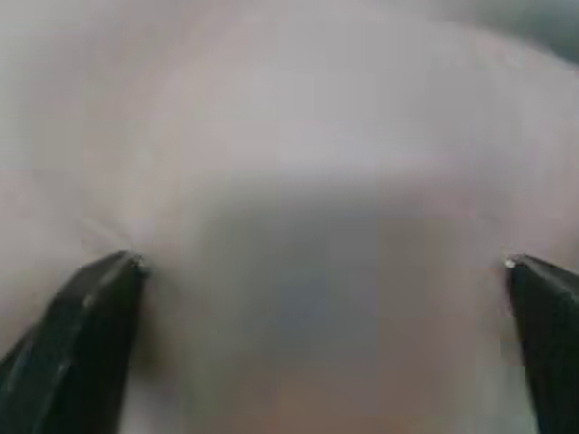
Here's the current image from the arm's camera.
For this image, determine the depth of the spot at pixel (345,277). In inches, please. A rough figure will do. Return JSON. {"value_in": 4}
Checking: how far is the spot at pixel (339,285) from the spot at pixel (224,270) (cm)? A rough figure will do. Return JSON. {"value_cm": 2}
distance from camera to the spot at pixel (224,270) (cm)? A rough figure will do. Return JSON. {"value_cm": 10}
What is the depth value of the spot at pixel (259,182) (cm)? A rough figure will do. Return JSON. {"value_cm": 10}
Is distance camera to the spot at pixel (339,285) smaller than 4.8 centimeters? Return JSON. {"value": false}
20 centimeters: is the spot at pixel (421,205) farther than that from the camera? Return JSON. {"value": false}
